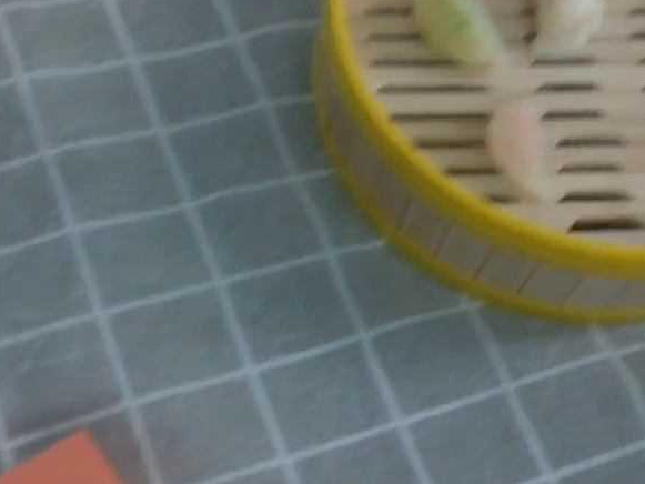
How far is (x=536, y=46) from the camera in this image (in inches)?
17.61

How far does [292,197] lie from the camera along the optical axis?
435 millimetres

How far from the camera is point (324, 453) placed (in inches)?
15.30

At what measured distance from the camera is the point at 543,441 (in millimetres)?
399

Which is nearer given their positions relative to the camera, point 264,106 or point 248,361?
point 248,361

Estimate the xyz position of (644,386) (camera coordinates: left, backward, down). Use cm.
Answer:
(-13.4, -41.3, 6.0)

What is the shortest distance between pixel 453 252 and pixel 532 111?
0.076 meters

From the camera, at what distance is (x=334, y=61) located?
400 millimetres

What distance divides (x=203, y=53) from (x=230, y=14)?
0.084 feet

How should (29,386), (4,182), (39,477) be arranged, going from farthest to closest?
(4,182)
(29,386)
(39,477)

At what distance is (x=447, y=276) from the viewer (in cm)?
41.7

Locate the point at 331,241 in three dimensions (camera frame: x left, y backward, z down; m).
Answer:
(-0.004, -0.428, 0.000)

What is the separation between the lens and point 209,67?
18.09 inches

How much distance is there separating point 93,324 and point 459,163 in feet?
0.533

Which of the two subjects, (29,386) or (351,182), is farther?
(351,182)

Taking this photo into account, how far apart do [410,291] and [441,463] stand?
0.074 meters

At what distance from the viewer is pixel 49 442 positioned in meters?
0.379

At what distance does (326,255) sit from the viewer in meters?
0.424

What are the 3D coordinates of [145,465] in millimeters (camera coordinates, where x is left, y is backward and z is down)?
(67, -379, 85)

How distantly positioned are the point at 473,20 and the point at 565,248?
0.119m

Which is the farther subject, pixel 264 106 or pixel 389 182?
pixel 264 106

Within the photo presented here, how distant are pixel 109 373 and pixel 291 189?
0.111m

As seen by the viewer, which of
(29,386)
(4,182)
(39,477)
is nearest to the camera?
(39,477)
